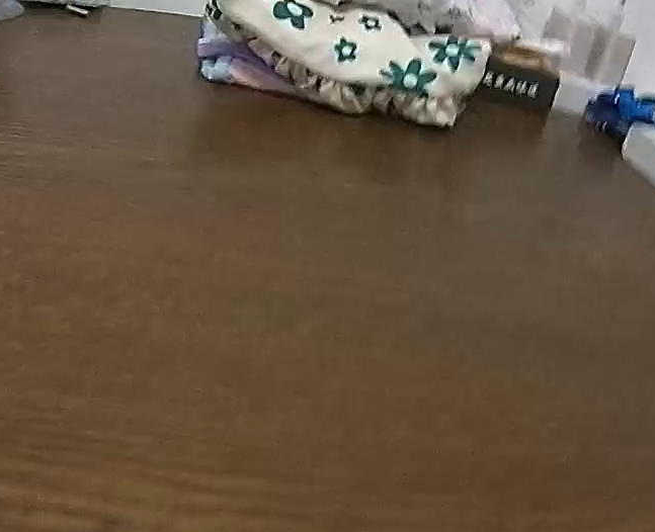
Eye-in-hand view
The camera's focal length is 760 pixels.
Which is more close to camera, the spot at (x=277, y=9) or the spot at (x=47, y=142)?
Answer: spot at (x=47, y=142)
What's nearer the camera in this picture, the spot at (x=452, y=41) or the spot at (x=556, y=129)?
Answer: spot at (x=452, y=41)
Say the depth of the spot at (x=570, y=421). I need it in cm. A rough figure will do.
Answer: 27
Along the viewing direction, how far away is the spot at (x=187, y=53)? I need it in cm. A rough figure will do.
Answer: 55
